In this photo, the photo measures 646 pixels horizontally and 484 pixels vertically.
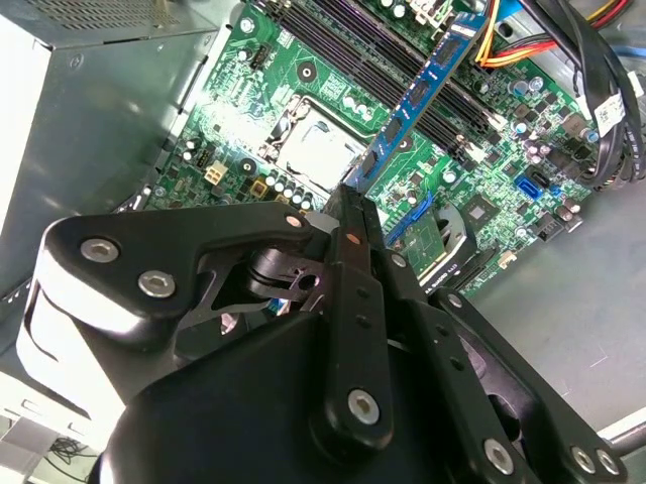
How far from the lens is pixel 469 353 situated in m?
0.106

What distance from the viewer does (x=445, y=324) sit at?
0.319 ft

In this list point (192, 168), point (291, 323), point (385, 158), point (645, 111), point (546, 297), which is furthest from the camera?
point (192, 168)

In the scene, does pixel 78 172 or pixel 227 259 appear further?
pixel 78 172

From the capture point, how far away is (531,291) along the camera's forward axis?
266mm

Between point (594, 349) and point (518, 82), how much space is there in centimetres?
15.2

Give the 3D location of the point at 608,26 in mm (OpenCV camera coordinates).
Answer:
(124, -92, 171)

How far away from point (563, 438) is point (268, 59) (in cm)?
23.6

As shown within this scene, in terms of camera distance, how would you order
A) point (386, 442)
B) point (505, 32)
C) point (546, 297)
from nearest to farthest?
point (386, 442) → point (505, 32) → point (546, 297)

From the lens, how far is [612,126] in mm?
180

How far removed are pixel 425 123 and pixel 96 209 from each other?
206 mm

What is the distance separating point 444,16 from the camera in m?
0.202

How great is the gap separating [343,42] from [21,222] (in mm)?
186

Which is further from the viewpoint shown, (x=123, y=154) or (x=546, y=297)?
(x=546, y=297)

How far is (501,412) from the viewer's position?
0.321 feet

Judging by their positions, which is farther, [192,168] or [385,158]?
[192,168]

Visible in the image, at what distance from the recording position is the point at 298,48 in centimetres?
23.9

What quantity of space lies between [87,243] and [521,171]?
10.22 inches

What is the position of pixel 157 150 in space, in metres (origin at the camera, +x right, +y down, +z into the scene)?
(-0.116, -0.063, 0.282)

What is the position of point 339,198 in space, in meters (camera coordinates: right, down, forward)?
(0.007, -0.016, 0.153)

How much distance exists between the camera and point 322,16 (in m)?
0.226

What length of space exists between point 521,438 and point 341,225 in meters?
0.078

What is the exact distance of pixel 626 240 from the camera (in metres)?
0.224
